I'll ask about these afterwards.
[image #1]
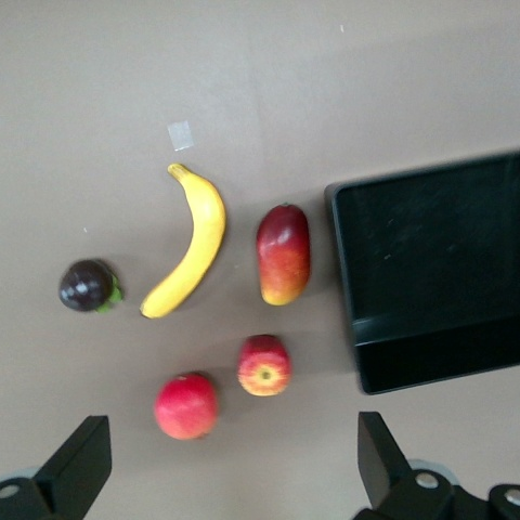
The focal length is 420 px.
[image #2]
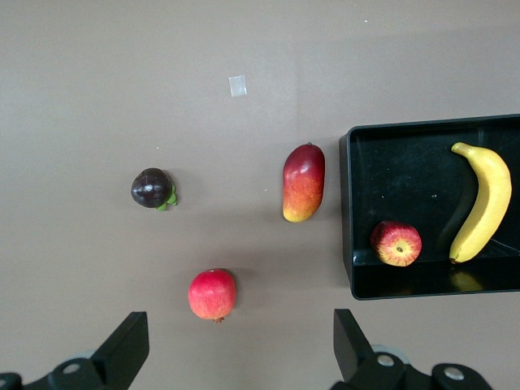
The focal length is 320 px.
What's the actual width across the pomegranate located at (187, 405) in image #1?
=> 7.9 centimetres
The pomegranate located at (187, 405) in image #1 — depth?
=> 50.9 centimetres
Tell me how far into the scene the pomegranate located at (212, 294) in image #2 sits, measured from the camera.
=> 48.4 centimetres
